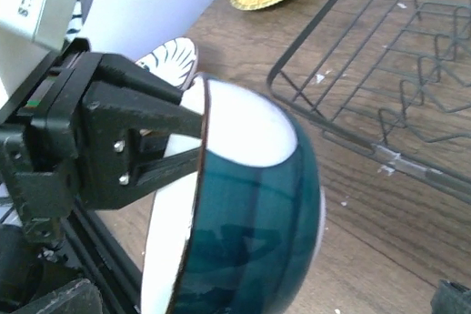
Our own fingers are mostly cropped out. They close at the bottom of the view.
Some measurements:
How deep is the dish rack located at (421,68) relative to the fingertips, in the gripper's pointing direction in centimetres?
The dish rack located at (421,68) is 33.2cm ahead.

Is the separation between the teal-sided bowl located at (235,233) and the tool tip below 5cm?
yes

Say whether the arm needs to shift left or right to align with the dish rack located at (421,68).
Right, I think.

